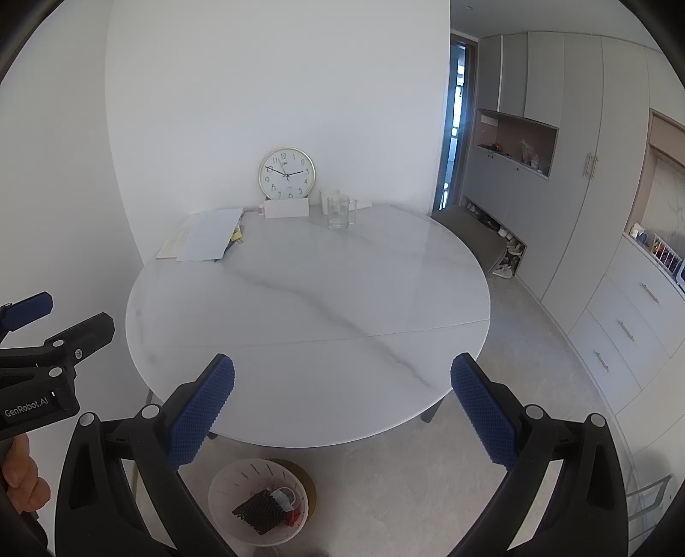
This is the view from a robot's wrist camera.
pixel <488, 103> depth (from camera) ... 1963 mm.
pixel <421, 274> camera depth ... 814 mm.
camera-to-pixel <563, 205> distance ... 1413 mm.
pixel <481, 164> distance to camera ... 2368 mm.
